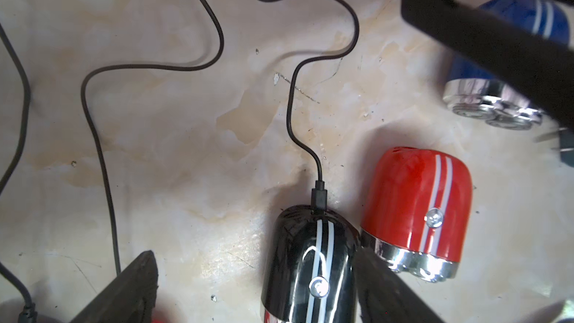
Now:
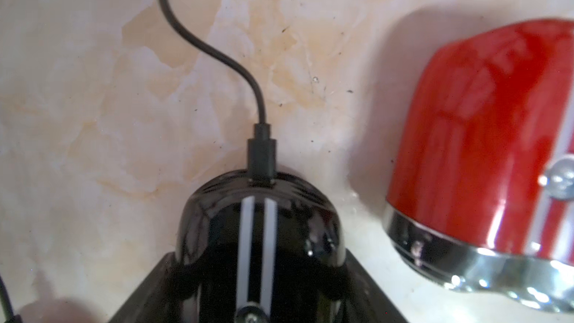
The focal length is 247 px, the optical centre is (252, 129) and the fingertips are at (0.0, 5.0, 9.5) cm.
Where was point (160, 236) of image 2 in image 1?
[223, 246]
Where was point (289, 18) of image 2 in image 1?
[312, 124]
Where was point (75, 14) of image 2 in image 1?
[188, 107]
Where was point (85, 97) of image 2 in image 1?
[186, 155]
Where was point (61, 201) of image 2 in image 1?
[157, 221]
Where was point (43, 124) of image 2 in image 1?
[153, 169]
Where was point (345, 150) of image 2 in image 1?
[338, 198]
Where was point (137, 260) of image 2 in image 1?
[204, 263]
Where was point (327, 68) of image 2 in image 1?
[330, 152]
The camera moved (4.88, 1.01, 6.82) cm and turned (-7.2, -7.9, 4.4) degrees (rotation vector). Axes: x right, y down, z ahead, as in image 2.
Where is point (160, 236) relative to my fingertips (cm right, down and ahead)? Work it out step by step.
In image 1: (223, 246)
Lens distortion: small
Without the rotation = (223, 246) rotated by (7.2, 7.9, -4.4) degrees = (265, 210)
Parallax in x = 265 − 160 = 105 px
Pixels from centre = 265 − 252 = 13 px
Depth = (focal length × move right − pixels from centre × move ahead) ÷ parallax = (247 × 4.88 − 13 × 6.82) ÷ 105 = (1205.36 − 88.66) ÷ 105 = 1116.7 ÷ 105 = 10.6 cm
Right of the camera ≈ -4.0 cm
Down from the camera ≈ 4.3 cm
Offset = (right, down, depth) − fingertips = (-4.0, 4.3, 10.6) − (0.0, 5.0, 9.5) = (-4.0, -0.7, 1.1) cm
Between the fingers? maybe
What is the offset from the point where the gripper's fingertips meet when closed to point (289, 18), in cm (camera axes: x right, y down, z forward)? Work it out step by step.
In image 1: (312, 124)
Lens distortion: small, but non-square pixels can throw off triangulation
Estimated depth ≈ 9.0 cm
Right of the camera ≈ 1.3 cm
Down from the camera ≈ -3.8 cm
Offset = (right, down, depth) − fingertips = (1.3, -3.8, 9.0) − (0.0, 5.0, 9.5) = (1.3, -8.8, -0.5) cm
Between the fingers? no
